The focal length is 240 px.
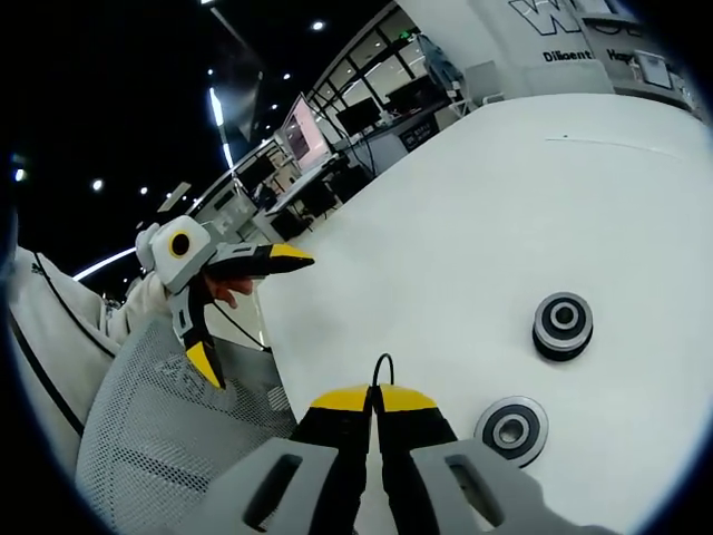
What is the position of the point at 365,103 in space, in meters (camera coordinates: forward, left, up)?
(2.229, 0.024, 1.986)

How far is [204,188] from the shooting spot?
14.916 ft

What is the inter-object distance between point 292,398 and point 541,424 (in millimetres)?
222

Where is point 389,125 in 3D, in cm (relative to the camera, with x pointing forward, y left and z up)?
(200.9, -21.2, 147.3)

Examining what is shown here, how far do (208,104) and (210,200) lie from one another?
295.0 cm

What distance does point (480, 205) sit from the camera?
268 millimetres

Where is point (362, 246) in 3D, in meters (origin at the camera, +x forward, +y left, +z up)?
(0.364, 0.008, 0.042)

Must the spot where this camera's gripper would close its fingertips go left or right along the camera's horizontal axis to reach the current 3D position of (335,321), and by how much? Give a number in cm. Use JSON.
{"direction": "left", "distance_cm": 4.1}

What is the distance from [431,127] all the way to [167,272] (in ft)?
7.801

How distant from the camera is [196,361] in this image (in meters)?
0.162

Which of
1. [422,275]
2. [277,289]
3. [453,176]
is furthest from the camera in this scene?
[277,289]

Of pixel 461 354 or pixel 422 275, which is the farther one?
pixel 422 275

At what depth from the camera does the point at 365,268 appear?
313 millimetres

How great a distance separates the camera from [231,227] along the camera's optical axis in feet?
16.027

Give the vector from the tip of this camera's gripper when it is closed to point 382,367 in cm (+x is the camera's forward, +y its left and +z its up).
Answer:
(6.0, -0.8, -1.6)

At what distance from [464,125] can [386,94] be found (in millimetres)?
3318

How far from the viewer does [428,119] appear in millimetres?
1856

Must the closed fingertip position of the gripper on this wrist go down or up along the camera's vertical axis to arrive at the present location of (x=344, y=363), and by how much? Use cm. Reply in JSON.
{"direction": "down", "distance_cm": 2.4}

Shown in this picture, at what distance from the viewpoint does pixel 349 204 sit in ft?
1.925

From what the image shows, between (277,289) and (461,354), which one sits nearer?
(461,354)

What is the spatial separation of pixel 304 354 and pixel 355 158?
2.514 metres

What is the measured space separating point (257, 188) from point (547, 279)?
13.657 feet

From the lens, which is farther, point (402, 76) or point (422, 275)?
point (402, 76)

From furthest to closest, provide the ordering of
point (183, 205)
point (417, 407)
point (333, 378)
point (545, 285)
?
1. point (183, 205)
2. point (333, 378)
3. point (545, 285)
4. point (417, 407)

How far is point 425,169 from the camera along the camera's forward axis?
0.472 meters

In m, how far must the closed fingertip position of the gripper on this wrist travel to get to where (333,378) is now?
0.095

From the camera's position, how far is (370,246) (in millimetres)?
349
